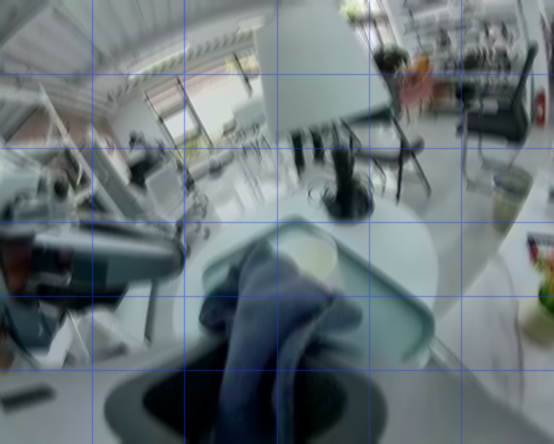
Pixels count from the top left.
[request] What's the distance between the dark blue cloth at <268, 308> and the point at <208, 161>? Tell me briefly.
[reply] Looks like 4.55 m.
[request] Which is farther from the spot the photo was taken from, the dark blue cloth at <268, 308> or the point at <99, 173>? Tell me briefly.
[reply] Farther: the point at <99, 173>
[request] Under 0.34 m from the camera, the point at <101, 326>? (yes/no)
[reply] No
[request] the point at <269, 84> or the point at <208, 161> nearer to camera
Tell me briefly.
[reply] the point at <269, 84>
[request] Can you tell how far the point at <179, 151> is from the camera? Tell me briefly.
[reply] About 4.13 m from the camera.
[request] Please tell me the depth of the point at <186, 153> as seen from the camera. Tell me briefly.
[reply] Close to 4.17 m.
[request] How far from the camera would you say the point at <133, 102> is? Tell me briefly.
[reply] The point at <133, 102> sits about 3.43 m away.
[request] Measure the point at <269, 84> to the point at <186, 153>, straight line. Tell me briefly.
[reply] ~4.59 m
